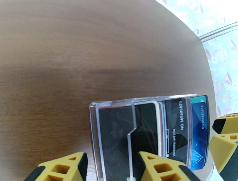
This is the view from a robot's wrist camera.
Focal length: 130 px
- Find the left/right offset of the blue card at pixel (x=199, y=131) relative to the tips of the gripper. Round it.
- Right: 0.09m
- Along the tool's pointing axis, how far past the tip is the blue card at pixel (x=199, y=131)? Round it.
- 0.02m
